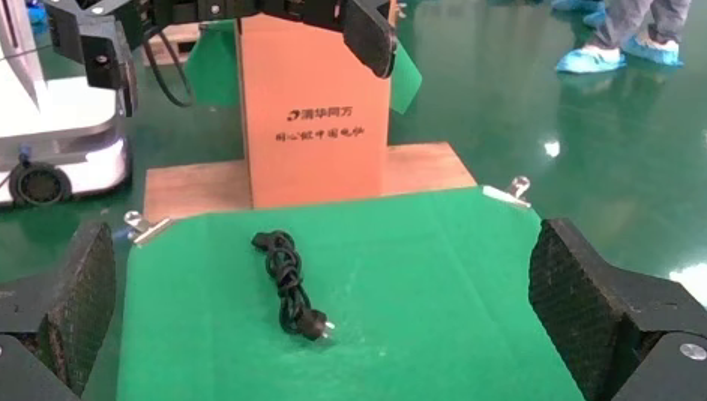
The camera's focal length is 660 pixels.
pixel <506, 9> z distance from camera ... 396cm
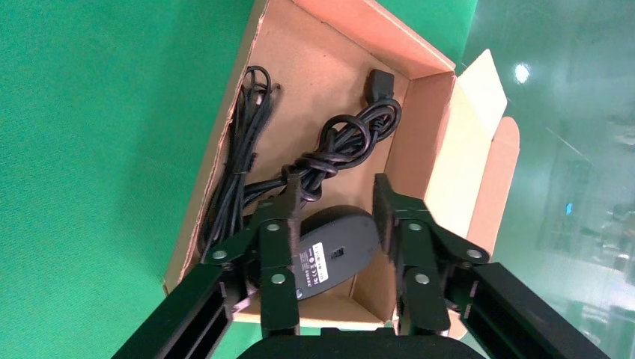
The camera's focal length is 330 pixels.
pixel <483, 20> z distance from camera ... 39cm
